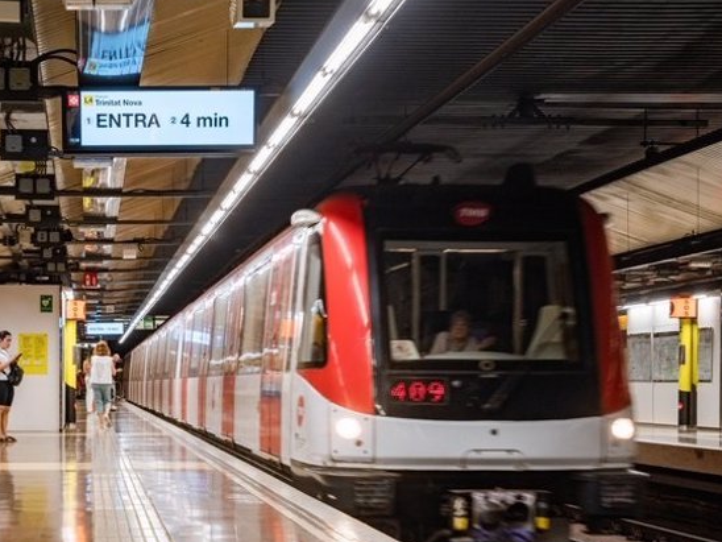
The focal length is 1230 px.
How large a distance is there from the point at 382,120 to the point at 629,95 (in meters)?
3.41

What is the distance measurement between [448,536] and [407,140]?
1004cm

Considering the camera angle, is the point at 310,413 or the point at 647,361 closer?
the point at 310,413

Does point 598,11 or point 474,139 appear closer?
point 598,11

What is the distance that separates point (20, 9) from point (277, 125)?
3182mm

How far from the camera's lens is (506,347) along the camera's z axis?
8.31 metres

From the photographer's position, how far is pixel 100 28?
9529mm

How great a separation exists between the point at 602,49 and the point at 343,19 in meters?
4.90

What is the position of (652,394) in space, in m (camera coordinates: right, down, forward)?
(6.78, 2.88, 28.64)

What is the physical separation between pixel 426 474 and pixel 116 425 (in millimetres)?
17388

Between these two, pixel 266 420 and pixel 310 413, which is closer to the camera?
pixel 310 413

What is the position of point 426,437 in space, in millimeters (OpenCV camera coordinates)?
(426, 1086, 8037)

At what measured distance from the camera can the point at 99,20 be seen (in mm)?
9381

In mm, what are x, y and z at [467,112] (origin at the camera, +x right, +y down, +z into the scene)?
(1324, -1974, 15346)

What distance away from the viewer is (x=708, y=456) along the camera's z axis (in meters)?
18.7

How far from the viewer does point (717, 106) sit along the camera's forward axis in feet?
47.2

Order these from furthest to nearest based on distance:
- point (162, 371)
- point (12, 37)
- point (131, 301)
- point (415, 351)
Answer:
point (131, 301) > point (162, 371) > point (12, 37) > point (415, 351)

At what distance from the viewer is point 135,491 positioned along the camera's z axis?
9923 mm

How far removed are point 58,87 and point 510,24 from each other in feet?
13.8

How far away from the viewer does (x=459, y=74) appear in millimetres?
13312

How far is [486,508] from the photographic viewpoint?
25.9ft

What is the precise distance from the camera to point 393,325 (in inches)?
327

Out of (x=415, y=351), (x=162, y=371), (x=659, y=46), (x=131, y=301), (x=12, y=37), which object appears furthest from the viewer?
(x=131, y=301)
